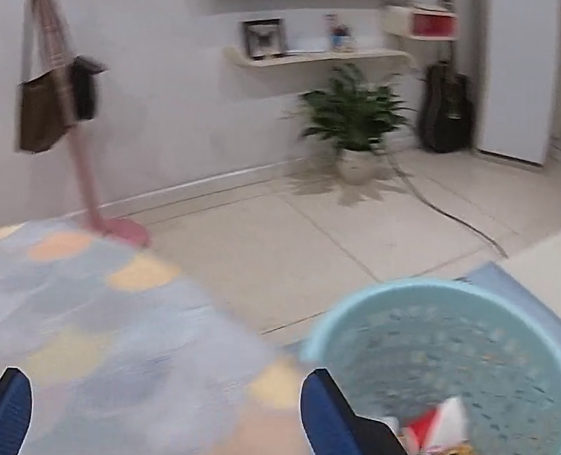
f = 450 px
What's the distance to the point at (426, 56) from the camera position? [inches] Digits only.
89.0
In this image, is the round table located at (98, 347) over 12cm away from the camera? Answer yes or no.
Yes.
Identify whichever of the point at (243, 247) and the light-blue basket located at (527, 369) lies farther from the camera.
point at (243, 247)
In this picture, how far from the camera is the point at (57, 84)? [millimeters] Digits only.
1259
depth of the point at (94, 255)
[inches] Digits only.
13.3
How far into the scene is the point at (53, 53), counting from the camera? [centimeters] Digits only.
122.4
